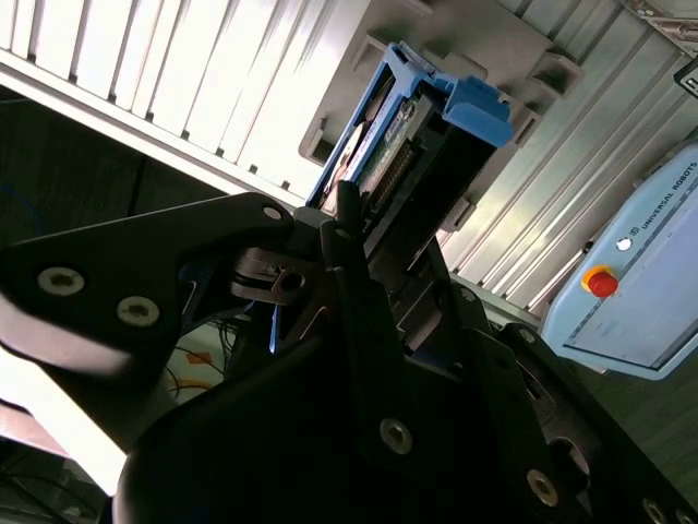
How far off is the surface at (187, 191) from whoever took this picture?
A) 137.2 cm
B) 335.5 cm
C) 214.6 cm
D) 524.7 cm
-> A
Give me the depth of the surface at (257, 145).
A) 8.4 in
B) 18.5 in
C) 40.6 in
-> B
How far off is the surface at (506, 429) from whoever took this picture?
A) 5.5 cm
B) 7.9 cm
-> B
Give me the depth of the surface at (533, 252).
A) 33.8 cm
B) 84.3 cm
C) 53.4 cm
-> C
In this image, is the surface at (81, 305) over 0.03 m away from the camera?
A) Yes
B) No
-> A
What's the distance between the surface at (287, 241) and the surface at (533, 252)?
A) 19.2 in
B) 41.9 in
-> A
